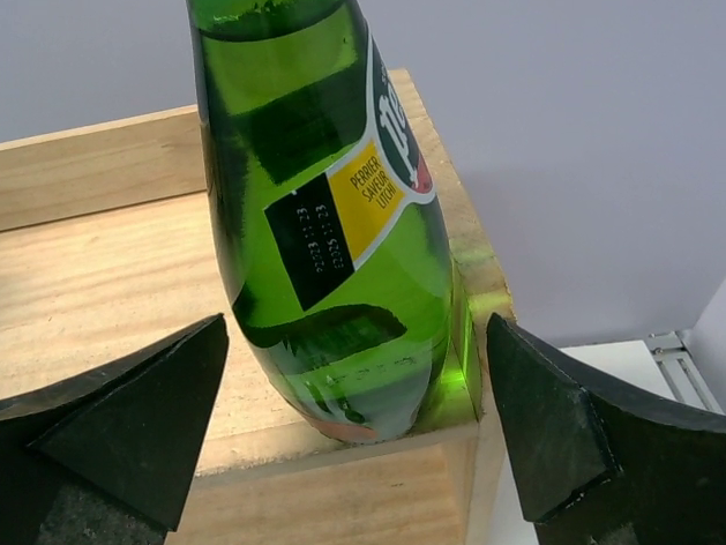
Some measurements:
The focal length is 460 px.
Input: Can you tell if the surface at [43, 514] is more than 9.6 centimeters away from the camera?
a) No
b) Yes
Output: a
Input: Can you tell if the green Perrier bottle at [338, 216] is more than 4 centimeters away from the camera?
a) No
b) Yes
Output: b
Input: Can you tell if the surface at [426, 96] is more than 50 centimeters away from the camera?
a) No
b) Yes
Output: a
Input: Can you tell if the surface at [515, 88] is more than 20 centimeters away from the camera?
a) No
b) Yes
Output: b
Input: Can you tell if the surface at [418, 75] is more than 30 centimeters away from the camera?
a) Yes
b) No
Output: a
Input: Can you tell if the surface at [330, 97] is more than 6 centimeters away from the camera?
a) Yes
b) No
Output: a
